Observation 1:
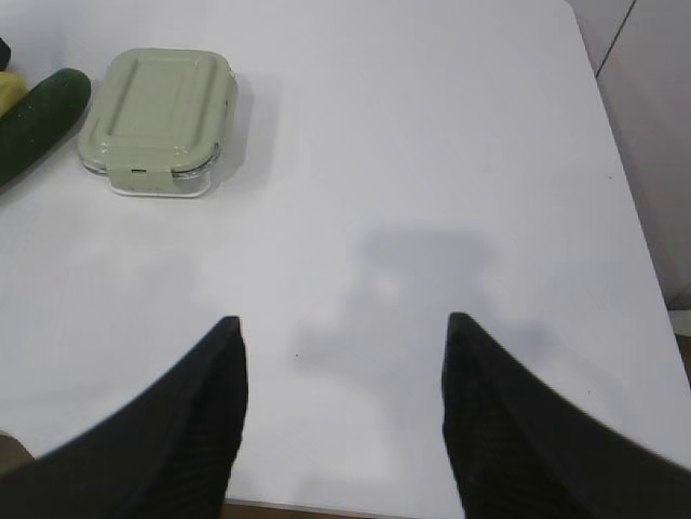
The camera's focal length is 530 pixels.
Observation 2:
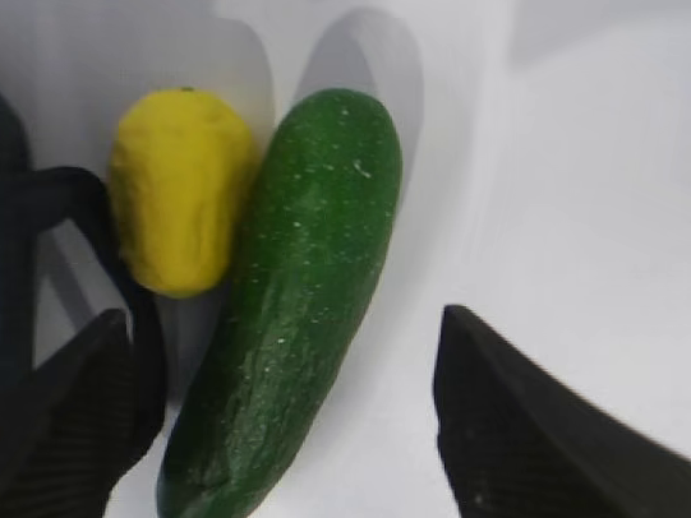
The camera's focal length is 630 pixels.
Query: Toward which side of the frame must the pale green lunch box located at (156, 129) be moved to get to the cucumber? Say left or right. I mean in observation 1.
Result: left
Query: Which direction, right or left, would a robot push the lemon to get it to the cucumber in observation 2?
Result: right
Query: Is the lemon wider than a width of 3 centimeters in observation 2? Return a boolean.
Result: True
